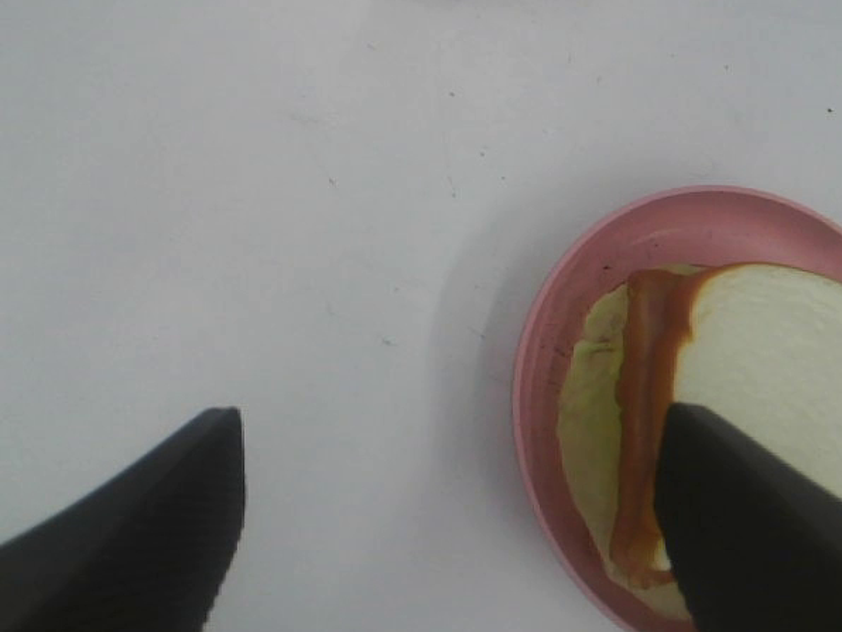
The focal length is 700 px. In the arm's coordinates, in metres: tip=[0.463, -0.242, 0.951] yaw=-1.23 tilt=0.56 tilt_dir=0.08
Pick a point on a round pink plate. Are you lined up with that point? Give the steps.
Round pink plate: pixel (531, 372)
Where the gripper would land: (368, 420)
Offset right in the image ≈ 0.072 m
Offset up in the image ≈ 0.021 m
Image right, in the arm's axes = (cos(yaw), sin(yaw)) = (cos(-1.23), sin(-1.23)) = (0.334, -0.942)
Image up, in the arm's axes = (-sin(yaw), cos(yaw)) = (0.942, 0.334)
Move = offset right × image right + offset up × image up = 0.072 × (0.334, -0.942) + 0.021 × (0.942, 0.334) = (0.044, -0.061) m
Goal = tip + move = (0.463, -0.242) + (0.044, -0.061) = (0.507, -0.303) m
Distance to move = √(0.044² + (-0.061)²) = 0.075 m
Lined up (within 0.02 m)? 0.075 ≥ 0.02, so no
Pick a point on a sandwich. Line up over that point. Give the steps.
Sandwich: pixel (777, 358)
Where the gripper would land: (368, 420)
Offset right in the image ≈ 0.168 m
Offset up in the image ≈ 0.027 m
Image right, in the arm's axes = (cos(yaw), sin(yaw)) = (cos(-1.23), sin(-1.23)) = (0.334, -0.942)
Image up, in the arm's axes = (-sin(yaw), cos(yaw)) = (0.942, 0.334)
Move = offset right × image right + offset up × image up = 0.168 × (0.334, -0.942) + 0.027 × (0.942, 0.334) = (0.082, -0.149) m
Goal = tip + move = (0.463, -0.242) + (0.082, -0.149) = (0.545, -0.391) m
Distance to move = √(0.082² + (-0.149)²) = 0.170 m
Already lined up (within 0.02 m)? 0.170 ≥ 0.02, so no
